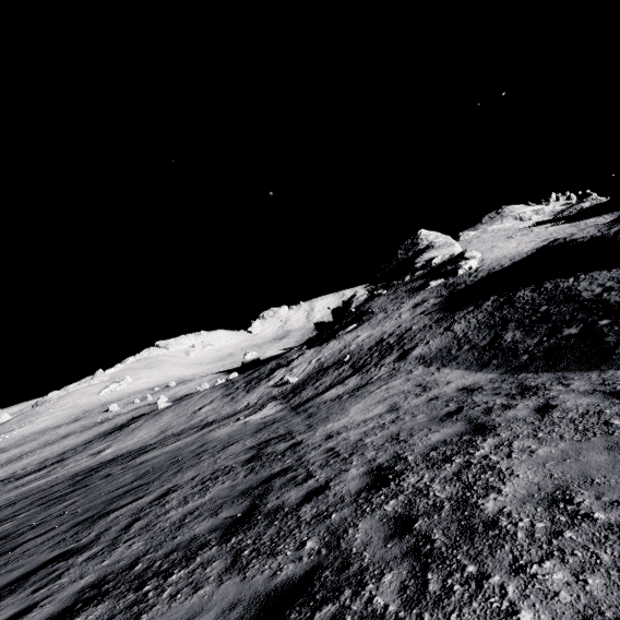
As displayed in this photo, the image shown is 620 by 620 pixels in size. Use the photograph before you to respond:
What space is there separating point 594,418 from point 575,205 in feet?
246

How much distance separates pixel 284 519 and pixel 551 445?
3.52 m

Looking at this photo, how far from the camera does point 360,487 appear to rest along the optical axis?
474 cm

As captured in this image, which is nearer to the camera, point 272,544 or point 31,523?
point 272,544

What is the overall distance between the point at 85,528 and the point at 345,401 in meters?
8.69

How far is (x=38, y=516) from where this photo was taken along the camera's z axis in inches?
433

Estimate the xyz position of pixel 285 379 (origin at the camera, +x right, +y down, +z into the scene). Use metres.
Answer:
(-1.95, 5.68, 28.00)

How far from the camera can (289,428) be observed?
11802 millimetres

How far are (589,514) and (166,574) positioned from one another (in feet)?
14.7

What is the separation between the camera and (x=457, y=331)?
18.4 meters

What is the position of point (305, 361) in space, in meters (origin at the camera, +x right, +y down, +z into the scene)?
(-0.41, 4.68, 30.70)

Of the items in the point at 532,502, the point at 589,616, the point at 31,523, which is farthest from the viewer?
the point at 31,523

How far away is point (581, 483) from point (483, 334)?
1381 cm

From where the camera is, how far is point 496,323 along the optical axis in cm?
1660

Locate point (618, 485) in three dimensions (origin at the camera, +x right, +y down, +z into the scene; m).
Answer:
(2.70, 1.54, 2.98)

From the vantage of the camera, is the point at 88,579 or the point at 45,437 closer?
the point at 88,579

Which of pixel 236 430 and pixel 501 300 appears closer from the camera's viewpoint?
pixel 236 430

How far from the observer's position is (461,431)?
19.5 feet

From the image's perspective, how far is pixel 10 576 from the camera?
6.08 m

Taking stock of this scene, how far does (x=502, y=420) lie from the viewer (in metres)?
5.88

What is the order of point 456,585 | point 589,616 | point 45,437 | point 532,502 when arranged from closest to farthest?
point 589,616 → point 456,585 → point 532,502 → point 45,437

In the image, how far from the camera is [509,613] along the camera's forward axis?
6.57 feet

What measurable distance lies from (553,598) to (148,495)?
8.99 meters
